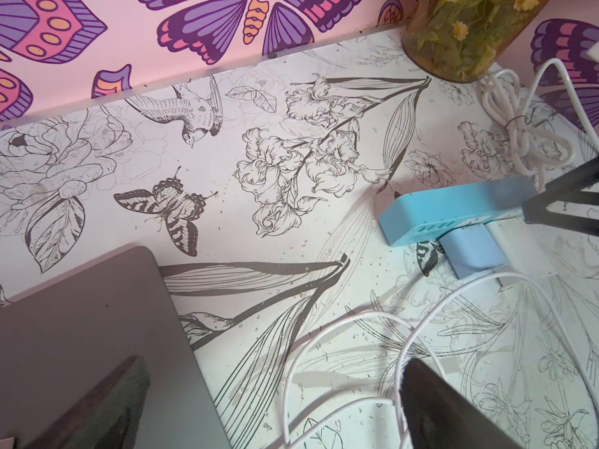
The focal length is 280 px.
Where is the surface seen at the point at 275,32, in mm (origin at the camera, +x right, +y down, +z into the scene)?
(-37, -268, 402)

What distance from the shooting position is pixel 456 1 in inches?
15.02

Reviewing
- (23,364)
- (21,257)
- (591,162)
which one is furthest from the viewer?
(591,162)

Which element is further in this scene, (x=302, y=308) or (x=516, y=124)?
(x=516, y=124)

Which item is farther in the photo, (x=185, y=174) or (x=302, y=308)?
(x=185, y=174)

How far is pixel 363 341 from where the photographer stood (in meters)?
0.24

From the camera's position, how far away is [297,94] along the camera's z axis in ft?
1.20

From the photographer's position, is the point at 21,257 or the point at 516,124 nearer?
the point at 21,257

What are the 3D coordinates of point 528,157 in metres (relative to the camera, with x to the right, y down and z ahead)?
(0.300, -0.084, 0.393)

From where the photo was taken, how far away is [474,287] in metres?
0.29

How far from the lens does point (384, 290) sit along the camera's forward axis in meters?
0.27

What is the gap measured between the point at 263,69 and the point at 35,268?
332 millimetres

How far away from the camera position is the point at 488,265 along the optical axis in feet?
0.90

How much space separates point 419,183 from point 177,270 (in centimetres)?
28.2

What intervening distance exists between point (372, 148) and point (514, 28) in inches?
10.28

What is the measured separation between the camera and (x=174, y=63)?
1.135 ft

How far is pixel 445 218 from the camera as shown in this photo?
0.26 m

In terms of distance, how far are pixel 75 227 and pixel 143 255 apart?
0.07 metres

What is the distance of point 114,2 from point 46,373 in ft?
1.05

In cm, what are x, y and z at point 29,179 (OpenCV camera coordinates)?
(-25.4, -3.9, 23.7)

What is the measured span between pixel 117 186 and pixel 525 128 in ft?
1.66

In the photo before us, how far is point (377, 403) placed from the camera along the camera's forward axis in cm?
22.5

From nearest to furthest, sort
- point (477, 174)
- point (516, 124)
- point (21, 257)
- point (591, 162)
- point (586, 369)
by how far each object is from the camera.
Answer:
point (21, 257) → point (591, 162) → point (586, 369) → point (477, 174) → point (516, 124)
